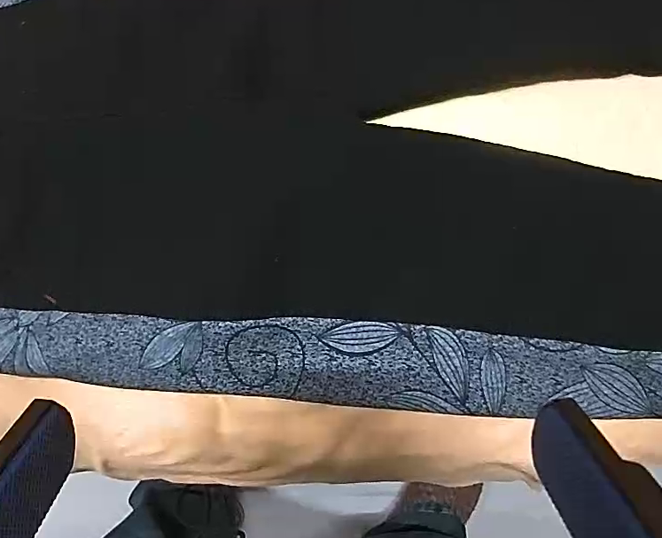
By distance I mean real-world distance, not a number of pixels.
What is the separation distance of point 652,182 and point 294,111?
240 millimetres

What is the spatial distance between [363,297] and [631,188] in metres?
0.188

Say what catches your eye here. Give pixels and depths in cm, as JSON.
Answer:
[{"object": "cushion", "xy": [626, 97], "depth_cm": 33.8}, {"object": "pants", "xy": [315, 177], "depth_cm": 31.7}]

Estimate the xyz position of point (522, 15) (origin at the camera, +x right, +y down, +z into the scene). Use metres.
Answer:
(0.136, -0.175, 0.339)

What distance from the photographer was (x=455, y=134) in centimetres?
33.2

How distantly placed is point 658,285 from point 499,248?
10.9cm

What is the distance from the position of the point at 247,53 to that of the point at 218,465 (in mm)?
275

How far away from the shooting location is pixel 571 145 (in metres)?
0.329

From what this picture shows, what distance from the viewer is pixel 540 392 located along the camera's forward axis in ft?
0.952

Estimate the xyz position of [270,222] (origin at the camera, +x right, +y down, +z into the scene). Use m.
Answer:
(-0.034, -0.026, 0.312)

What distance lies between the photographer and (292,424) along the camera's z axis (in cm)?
32.3

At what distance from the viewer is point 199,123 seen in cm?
33.0

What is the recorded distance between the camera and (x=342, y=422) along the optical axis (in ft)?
1.045

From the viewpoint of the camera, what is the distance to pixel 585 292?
29.6 cm

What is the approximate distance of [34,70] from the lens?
345mm
